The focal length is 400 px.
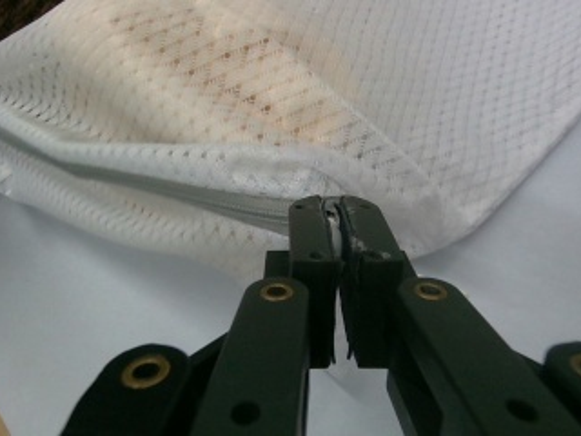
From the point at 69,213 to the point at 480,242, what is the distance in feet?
0.718

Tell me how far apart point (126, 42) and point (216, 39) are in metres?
0.042

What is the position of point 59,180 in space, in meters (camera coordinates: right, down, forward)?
(-0.131, -0.021, 0.229)

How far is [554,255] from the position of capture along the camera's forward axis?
0.522 ft

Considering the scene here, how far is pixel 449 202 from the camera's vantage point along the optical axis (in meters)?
0.174

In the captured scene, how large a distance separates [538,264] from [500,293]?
20mm

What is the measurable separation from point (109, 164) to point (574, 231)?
20.7 cm

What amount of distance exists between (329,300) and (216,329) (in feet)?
0.479

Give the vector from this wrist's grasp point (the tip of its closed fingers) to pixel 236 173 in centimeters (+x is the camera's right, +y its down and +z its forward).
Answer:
(-3.5, -2.4, 4.8)

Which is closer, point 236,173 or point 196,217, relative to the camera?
point 236,173

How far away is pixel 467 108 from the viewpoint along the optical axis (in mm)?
200

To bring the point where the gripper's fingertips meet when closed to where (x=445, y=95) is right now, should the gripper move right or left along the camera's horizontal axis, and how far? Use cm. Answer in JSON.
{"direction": "right", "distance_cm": 7.0}

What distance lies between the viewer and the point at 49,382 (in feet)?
0.810

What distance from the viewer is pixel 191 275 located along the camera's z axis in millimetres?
233

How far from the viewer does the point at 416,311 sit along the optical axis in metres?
0.066

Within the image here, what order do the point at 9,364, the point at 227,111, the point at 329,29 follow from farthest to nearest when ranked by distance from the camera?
the point at 9,364, the point at 329,29, the point at 227,111

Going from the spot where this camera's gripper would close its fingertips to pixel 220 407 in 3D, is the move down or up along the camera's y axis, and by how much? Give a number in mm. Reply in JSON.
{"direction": "down", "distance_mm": 17}

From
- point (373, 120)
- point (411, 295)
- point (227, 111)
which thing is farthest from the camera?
point (373, 120)

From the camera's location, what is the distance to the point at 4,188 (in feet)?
0.870

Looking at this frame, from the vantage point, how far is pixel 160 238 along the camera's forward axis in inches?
7.78

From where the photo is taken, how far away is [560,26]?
19.6 cm

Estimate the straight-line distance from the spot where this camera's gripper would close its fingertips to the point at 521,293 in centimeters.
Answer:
9.8

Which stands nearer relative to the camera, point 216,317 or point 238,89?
point 238,89

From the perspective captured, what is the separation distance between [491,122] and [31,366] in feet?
1.013

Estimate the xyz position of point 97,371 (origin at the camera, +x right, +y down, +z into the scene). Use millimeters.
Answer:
(-113, 90, 235)

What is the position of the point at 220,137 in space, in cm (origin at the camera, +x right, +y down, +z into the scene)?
(-3.1, -3.6, 17.6)

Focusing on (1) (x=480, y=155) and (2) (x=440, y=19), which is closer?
(1) (x=480, y=155)
